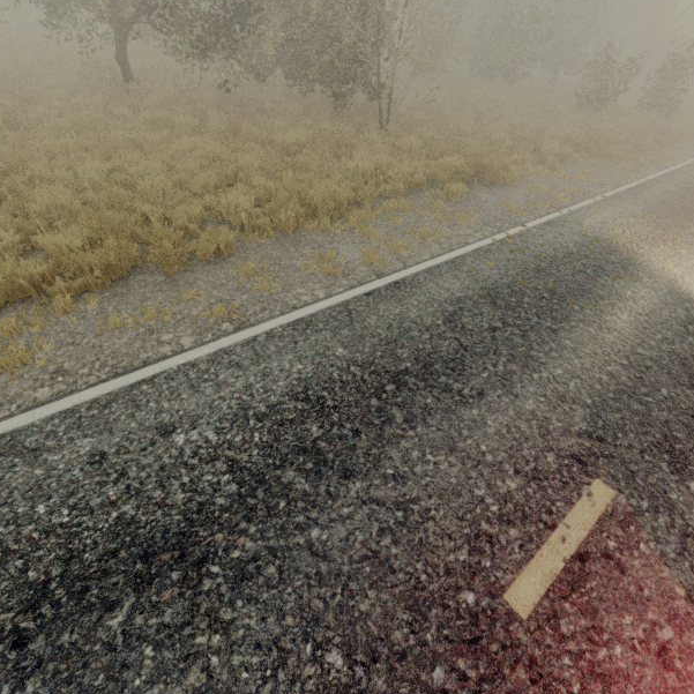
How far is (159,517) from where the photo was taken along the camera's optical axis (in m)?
2.72

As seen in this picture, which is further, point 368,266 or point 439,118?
point 439,118

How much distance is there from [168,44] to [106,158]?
645cm

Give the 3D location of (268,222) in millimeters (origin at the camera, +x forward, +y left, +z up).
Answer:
(6736, 1429, 2258)

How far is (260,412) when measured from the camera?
3542 millimetres

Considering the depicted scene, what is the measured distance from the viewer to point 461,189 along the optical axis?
8831 mm

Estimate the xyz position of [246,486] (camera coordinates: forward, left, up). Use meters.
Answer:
(2.96, 0.81, -1.13)

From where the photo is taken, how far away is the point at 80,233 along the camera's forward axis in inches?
213

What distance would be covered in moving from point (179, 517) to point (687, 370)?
583 centimetres

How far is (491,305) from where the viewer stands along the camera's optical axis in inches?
210

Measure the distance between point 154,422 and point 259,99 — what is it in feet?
46.4

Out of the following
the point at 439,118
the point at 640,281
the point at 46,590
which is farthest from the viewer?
the point at 439,118

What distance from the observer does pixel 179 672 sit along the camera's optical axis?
81.7 inches

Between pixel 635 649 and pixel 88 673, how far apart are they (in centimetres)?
336

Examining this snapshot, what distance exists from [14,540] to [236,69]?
532 inches

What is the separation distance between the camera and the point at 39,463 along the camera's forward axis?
2.98 metres

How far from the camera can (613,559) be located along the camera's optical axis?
280 cm

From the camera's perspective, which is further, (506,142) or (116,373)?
(506,142)

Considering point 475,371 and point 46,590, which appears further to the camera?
point 475,371

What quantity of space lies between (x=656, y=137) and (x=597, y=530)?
2032 centimetres

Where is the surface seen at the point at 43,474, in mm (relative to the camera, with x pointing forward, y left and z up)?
(2909, 2438, -1021)

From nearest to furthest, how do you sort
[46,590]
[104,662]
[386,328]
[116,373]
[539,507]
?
[104,662], [46,590], [539,507], [116,373], [386,328]

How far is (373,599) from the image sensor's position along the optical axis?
96.1 inches
